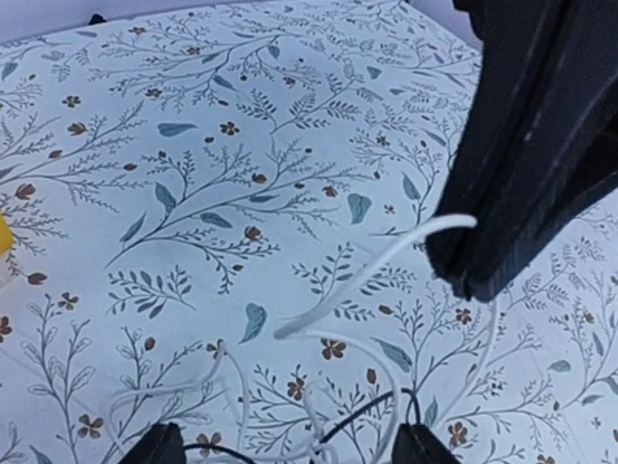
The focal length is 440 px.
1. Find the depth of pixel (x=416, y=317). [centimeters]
28.9 centimeters
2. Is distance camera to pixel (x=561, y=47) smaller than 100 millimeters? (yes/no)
yes
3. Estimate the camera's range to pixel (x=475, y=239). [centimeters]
7.1 centimeters
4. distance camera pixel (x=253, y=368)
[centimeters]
23.8 centimeters
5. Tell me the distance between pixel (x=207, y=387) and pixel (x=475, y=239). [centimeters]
19.2 centimeters
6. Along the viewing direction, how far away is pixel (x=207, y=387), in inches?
8.8 inches
